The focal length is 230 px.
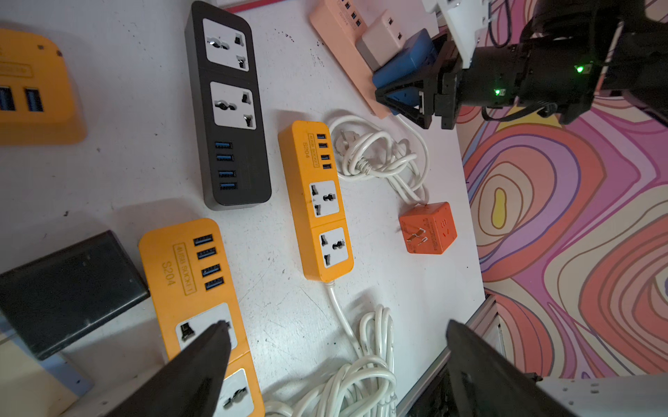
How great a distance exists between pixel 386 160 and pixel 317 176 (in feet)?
0.515

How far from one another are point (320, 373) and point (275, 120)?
263mm

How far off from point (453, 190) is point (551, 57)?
31.2cm

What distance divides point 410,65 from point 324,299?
0.289 m

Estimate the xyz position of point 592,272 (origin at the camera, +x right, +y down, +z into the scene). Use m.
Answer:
(0.516, 0.128, 0.466)

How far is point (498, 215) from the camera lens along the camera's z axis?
58.0 cm

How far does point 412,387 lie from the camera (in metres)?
0.354

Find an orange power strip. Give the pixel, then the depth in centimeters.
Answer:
(195,288), 16.5 centimeters

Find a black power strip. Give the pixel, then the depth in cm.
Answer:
(228, 108), 19.4 cm

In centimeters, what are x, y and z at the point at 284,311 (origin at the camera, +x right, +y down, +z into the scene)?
(-5.2, 10.1, 23.6)

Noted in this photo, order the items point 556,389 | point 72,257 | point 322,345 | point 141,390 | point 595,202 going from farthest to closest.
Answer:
point 595,202 > point 556,389 > point 322,345 > point 72,257 > point 141,390

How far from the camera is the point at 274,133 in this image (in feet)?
0.828

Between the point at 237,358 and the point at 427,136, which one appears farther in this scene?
the point at 427,136

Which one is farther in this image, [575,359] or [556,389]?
[575,359]

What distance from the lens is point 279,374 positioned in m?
0.226

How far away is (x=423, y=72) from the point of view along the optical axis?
0.949 feet

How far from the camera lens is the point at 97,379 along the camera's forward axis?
0.149 metres

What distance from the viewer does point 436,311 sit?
42.0cm

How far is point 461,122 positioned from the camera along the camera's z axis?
0.621 meters
